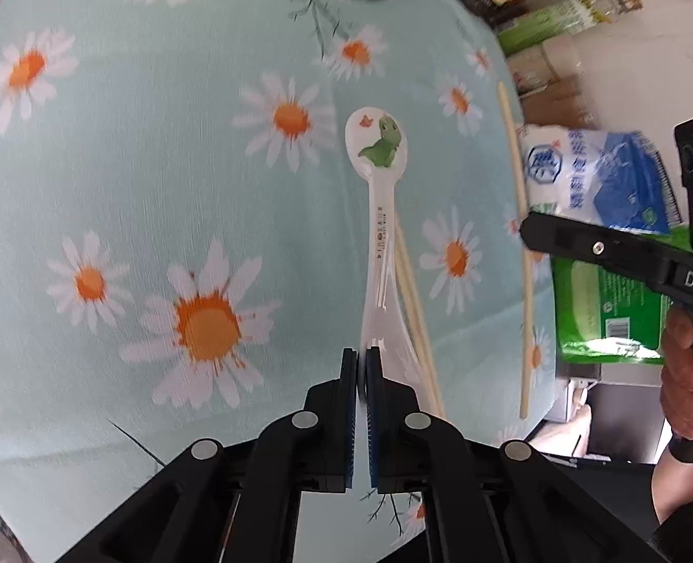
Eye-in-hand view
<question>The pale blue daisy-print cloth at [127, 148] is how far from the point at [140, 79], in millimetres? Roughly is fine.</question>
<answer>36 mm</answer>
<question>The point at [497, 243] is how far from the point at [141, 201], in millimetres? Roughly is fine.</question>
<answer>237 mm</answer>
<question>The point at [193, 200] is how far from the point at [151, 343], in millimetres? Roughly is fine.</question>
<answer>60 mm</answer>
<question>The point at [458, 190] is how far from the point at [182, 57], in millimetres? Roughly is fine.</question>
<answer>191 mm</answer>
<question>Tell me the distance from the viewpoint to the point at [182, 57]. Answer in millimetres. Roughly is fine.</question>
<answer>111 mm</answer>
<question>Depth estimate for the point at [193, 200], please. Answer in millimetres. Roughly is fine.</question>
<answer>119 mm</answer>
<question>How far does the point at [151, 343] lie from the point of view of this shot, in millimetres? Roughly is fine.</question>
<answer>108 mm</answer>
